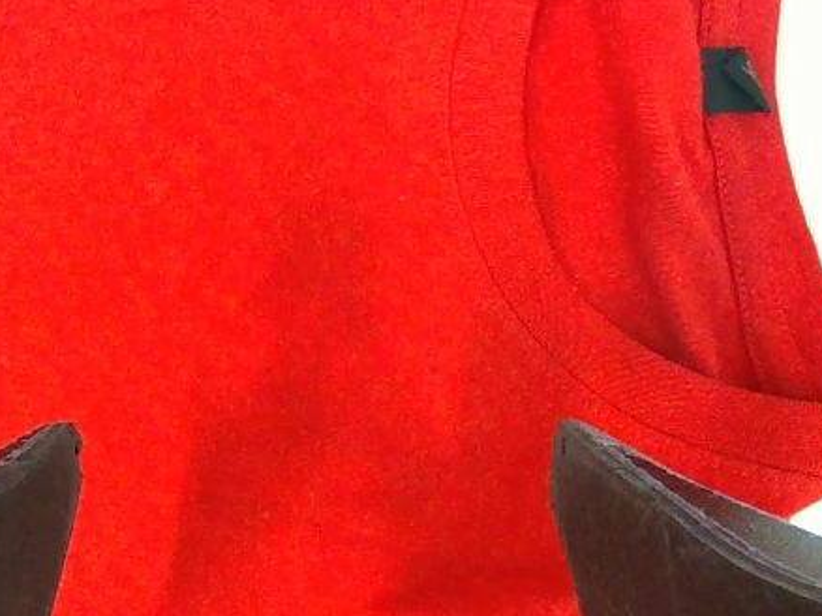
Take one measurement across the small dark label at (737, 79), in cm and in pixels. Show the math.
Physical size ≈ 1.6 cm
Opposite edges: (736, 48), (739, 114)
Size in pixels = sqrt((739 - 736)^2 + (114 - 48)^2) = 66 px
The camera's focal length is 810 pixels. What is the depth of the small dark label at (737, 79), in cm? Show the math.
Distance from the camera = focal length * physical size / size in pixels = 810 * 1.6 / 66 = 19.6 cm
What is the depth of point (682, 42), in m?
0.194
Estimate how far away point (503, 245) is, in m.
0.199
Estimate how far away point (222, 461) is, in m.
0.197
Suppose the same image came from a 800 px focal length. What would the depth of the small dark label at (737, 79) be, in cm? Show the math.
Distance from the camera = focal length * physical size / size in pixels = 800 * 1.6 / 66 = 19.4 cm
